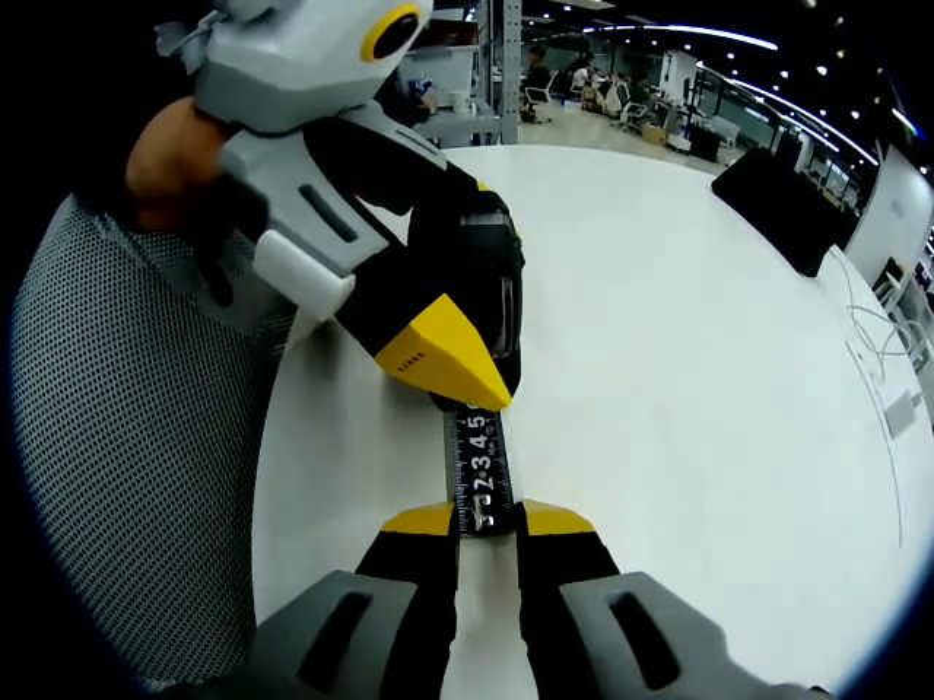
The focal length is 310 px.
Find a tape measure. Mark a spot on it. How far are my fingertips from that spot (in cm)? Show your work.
Where the fingertips would meet: pixel (488, 500), depth ~ 12.5 cm
Tape measure: pixel (475, 444), depth ~ 13.3 cm
Forward = object depth - fingertip depth = 13.3 - 12.5 = 0.8 cm
Right of the fingertips ~ -0.6 cm
Down from the fingertips ~ -2.4 cm
Total distance = sqrt(forward**2 + right**2 + down**2) = sqrt(0.8**2 + (-0.6)**2 + (-2.4)**2) = 2.6 cm
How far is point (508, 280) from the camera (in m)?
0.11
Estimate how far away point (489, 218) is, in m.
0.11
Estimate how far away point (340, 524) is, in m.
0.12
